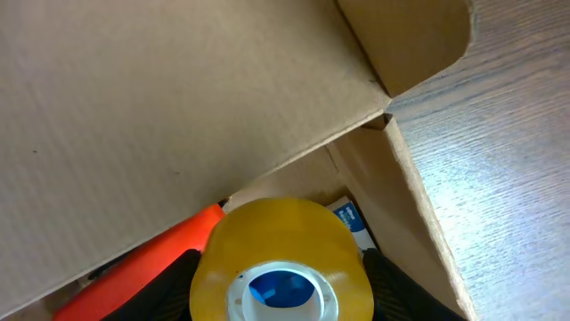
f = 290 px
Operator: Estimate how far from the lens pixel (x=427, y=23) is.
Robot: Approximately 6.0 cm.
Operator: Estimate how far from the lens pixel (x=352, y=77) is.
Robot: Approximately 8.4 cm.
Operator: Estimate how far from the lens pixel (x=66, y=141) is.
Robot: Approximately 8.2 cm.
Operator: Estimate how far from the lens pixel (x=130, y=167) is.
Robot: Approximately 8.3 cm.
